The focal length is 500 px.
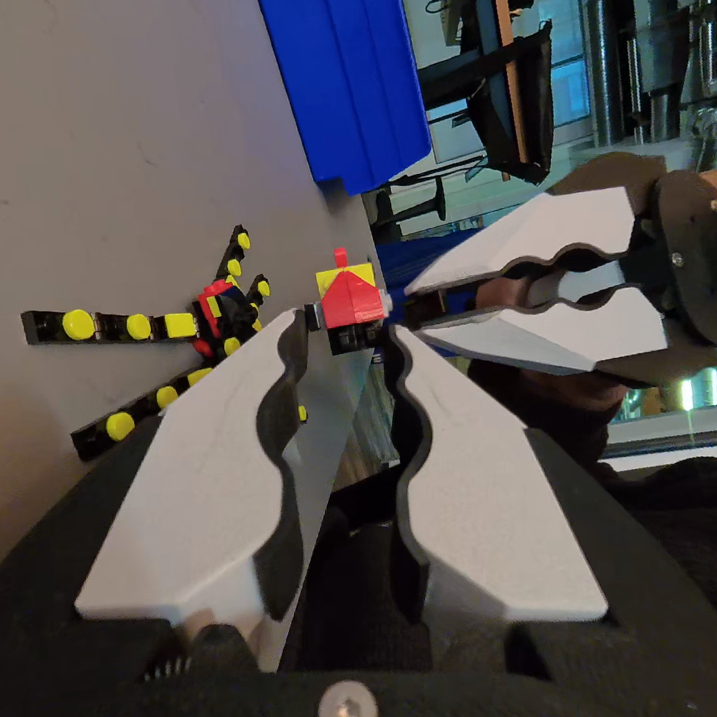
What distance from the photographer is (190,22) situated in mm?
260

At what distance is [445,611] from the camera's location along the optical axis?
70 millimetres

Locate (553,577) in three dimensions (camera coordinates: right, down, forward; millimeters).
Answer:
(26, 30, 67)

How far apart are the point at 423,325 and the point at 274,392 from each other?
67 mm

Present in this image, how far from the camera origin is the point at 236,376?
106 millimetres

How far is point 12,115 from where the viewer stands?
0.14m

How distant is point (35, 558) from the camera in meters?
0.07

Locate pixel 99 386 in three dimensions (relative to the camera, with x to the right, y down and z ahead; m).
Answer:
(-0.075, 0.008, 0.143)

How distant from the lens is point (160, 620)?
2.40 inches

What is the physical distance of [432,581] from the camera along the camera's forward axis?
2.75 inches

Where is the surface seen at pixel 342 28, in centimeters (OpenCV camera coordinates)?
(-1.3, -24.5, 38.2)

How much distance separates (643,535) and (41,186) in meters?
0.16

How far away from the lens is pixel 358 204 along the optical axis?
63.5 cm

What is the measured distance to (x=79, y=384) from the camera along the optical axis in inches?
5.36
